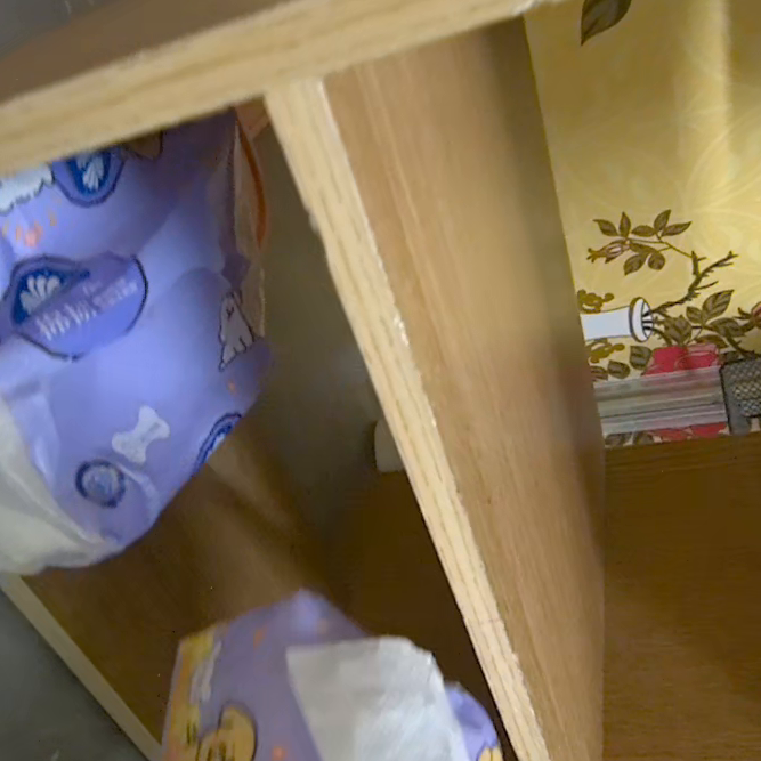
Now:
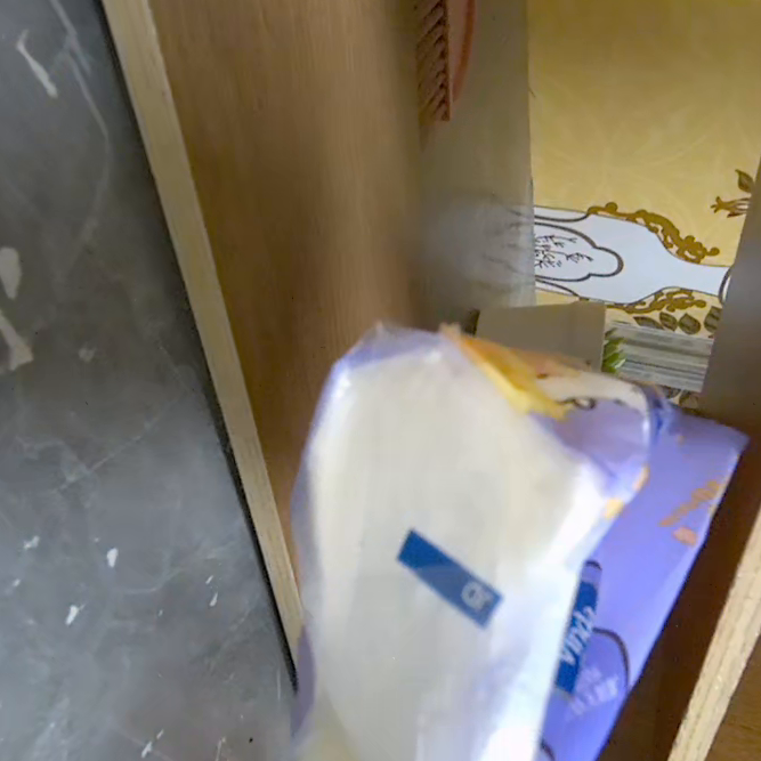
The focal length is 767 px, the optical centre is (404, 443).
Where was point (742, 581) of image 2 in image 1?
[466, 609]
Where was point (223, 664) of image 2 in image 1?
out of view
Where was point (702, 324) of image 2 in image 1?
[629, 365]
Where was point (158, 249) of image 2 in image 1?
out of view
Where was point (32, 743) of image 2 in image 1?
out of view
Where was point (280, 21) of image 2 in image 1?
out of view
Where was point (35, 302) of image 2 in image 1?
out of view
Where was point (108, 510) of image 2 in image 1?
out of view
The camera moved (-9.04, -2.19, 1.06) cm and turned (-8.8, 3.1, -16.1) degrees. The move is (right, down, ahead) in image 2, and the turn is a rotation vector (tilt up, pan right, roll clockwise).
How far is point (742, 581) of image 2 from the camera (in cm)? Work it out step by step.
In image 1: (466, 609)
Lens distortion: small, but non-square pixels can throw off triangulation
Depth by eye: about 20.0 cm
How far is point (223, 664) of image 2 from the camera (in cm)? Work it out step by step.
In image 1: out of view, so can't triangulate
Depth by eye: about 28.8 cm
